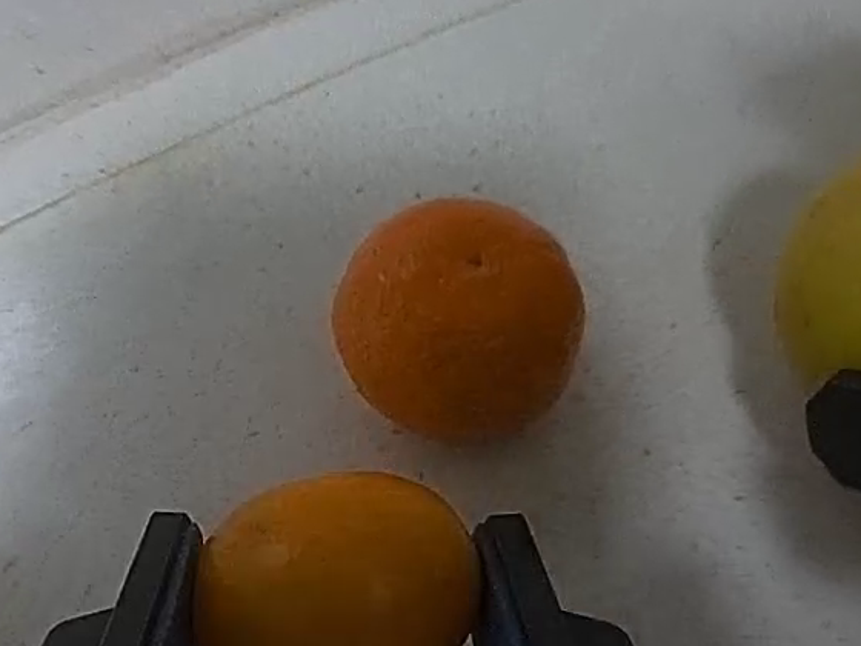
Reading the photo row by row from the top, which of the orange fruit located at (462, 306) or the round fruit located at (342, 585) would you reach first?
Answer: The orange fruit
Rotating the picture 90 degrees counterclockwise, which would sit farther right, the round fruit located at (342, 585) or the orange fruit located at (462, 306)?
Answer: The round fruit
